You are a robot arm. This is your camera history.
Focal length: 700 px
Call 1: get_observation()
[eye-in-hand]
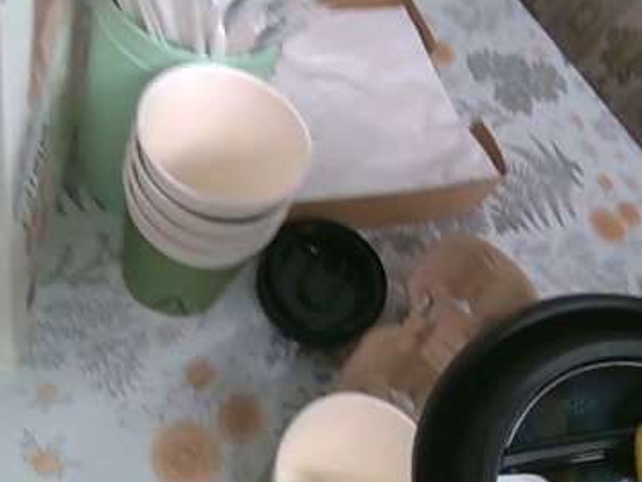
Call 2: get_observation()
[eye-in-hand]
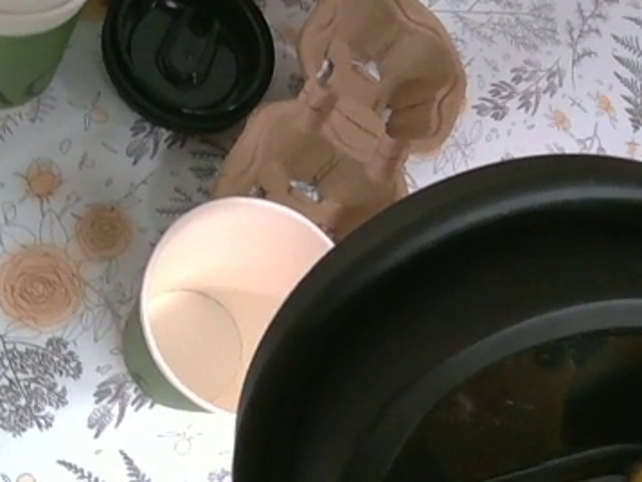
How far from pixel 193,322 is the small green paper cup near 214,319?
12 mm
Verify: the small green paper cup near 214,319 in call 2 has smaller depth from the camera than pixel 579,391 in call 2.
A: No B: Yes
A
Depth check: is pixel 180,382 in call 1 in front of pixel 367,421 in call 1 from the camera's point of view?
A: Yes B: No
B
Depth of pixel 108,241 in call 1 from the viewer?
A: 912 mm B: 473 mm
B
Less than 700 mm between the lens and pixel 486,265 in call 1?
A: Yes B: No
A
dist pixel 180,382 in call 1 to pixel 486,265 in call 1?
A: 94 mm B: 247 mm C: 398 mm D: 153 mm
B
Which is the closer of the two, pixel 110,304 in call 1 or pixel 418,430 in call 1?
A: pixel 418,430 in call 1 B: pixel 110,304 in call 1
A
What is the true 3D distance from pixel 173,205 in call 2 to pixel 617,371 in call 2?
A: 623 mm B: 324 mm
B
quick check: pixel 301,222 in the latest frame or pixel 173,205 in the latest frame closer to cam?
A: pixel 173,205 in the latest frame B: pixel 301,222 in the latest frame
B
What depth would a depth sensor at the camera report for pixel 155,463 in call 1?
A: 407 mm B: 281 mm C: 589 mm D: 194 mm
A
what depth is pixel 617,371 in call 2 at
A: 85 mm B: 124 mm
A
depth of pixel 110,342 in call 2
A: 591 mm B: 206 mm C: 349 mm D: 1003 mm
C
